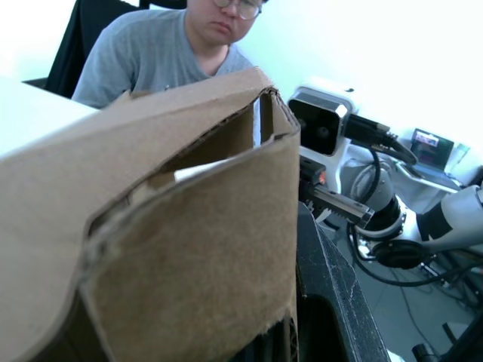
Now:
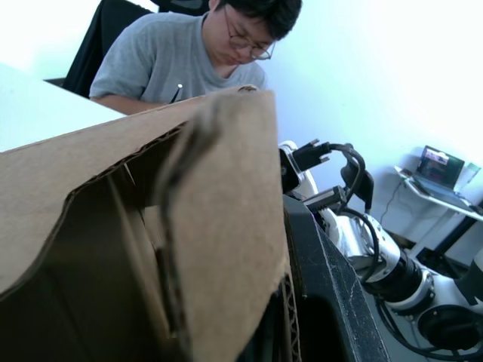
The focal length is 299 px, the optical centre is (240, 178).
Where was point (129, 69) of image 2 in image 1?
[112, 70]
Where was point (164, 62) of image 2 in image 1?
[148, 62]
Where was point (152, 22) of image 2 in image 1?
[131, 22]
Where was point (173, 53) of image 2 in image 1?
[156, 52]
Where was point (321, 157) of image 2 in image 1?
moved
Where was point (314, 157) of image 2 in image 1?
moved
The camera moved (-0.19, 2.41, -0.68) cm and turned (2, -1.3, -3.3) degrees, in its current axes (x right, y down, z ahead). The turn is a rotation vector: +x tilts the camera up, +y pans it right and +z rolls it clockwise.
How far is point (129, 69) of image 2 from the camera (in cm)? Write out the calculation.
In image 1: (112, 70)
Lens distortion: small
With the camera's turn undone = (112, 70) rotated by (-2, 1.3, 3.3) degrees = (127, 76)
Parallax in y = 76 - 69 = 7 px, too small to triangulate
Depth by eye ~ 84.0 cm
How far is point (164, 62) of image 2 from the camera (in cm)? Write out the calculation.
In image 1: (148, 62)
Lens distortion: small
With the camera's turn undone = (148, 62) rotated by (-2, 1.3, 3.3) degrees = (163, 70)
Parallax in y = 70 - 62 = 8 px, too small to triangulate
Depth by eye ~ 83.4 cm
